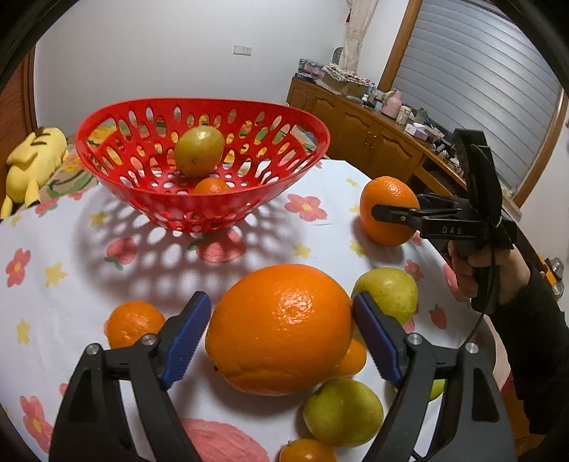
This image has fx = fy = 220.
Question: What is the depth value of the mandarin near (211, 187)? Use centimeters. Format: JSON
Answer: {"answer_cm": 19.2}

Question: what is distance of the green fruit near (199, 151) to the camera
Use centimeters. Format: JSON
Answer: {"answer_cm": 22.4}

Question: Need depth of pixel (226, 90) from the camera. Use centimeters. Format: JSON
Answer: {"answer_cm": 166.2}

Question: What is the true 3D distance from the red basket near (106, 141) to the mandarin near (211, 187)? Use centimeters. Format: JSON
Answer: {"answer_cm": 13.4}

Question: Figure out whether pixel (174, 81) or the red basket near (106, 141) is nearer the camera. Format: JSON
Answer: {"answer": "red basket near (106, 141)"}

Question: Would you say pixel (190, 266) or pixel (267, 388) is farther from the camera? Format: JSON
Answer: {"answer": "pixel (190, 266)"}

